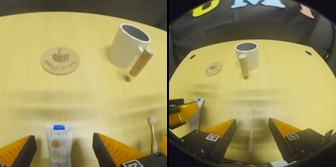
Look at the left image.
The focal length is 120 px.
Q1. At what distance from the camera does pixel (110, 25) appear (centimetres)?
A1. 45.5cm

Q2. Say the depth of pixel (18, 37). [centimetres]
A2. 30.7cm

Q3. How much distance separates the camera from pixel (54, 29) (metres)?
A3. 0.358m

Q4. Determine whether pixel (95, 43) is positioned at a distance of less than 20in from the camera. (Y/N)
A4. Y

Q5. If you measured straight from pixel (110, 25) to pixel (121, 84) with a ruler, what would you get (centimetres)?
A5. 34.6cm

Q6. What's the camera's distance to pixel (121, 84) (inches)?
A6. 10.1in

